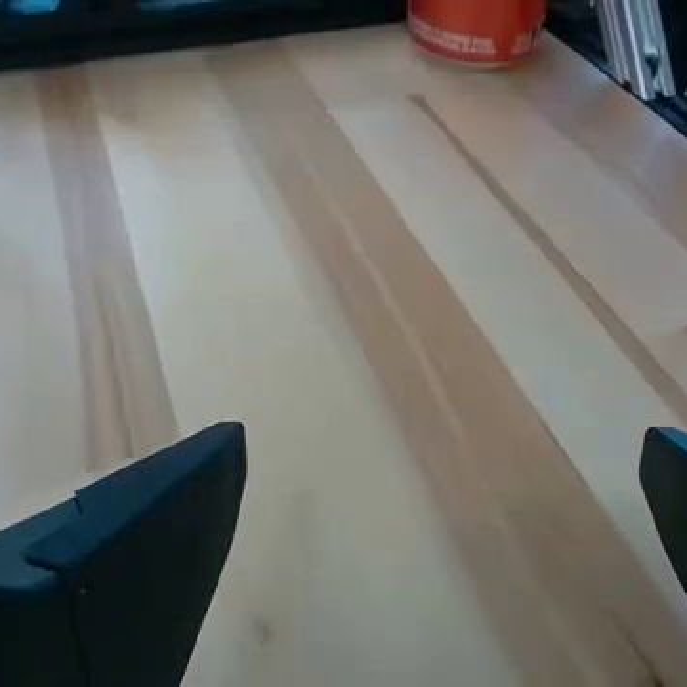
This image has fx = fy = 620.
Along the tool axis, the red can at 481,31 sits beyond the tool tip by 8.3 inches.
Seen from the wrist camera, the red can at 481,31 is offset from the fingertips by 1.2 inches to the right.
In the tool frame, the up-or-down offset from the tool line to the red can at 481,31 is 3.7 inches up.
